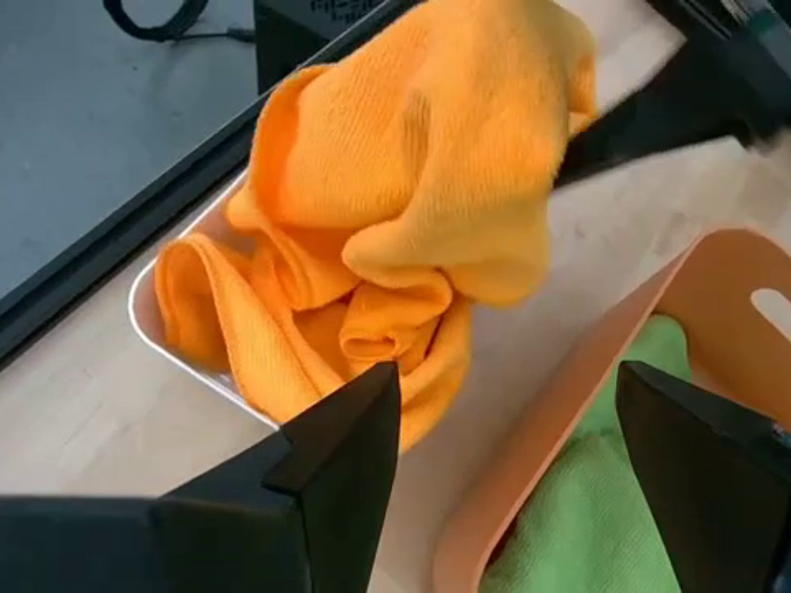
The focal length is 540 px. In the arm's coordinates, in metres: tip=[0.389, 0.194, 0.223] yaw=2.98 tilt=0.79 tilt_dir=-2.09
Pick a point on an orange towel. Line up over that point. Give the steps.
Orange towel: pixel (386, 206)
Going straight down, the gripper lands at: (350, 474)
Offset right in the image ≈ -0.018 m (measured in the arm's xy plane; from this camera angle, the point appears right of the landing spot)
Offset up in the image ≈ 0.072 m
Image right, in the arm's axes = (cos(yaw), sin(yaw)) = (cos(2.98), sin(2.98)) = (-0.987, 0.161)
Image up, in the arm's axes = (-sin(yaw), cos(yaw)) = (-0.161, -0.987)
Move = offset right × image right + offset up × image up = -0.018 × (-0.987, 0.161) + 0.072 × (-0.161, -0.987) = (0.006, -0.074) m
Target = tip + move = (0.389, 0.194) + (0.006, -0.074) = (0.395, 0.120) m
Distance to move = √(0.006² + (-0.074)²) = 0.074 m
Lined up already (within 0.02 m)? 0.074 ≥ 0.02, so no
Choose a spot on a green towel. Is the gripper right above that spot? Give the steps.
Green towel: pixel (584, 546)
Going straight down, the gripper lands at: (350, 474)
Offset right in the image ≈ 0.110 m
Offset up in the image ≈ -0.037 m
Image right, in the arm's axes = (cos(yaw), sin(yaw)) = (cos(2.98), sin(2.98)) = (-0.987, 0.161)
Image up, in the arm's axes = (-sin(yaw), cos(yaw)) = (-0.161, -0.987)
Move = offset right × image right + offset up × image up = 0.110 × (-0.987, 0.161) + (-0.037) × (-0.161, -0.987) = (-0.103, 0.054) m
Target = tip + move = (0.389, 0.194) + (-0.103, 0.054) = (0.286, 0.248) m
Distance to move = √((-0.103)² + 0.054²) = 0.116 m
Lined up (within 0.02 m)? 0.116 ≥ 0.02, so no
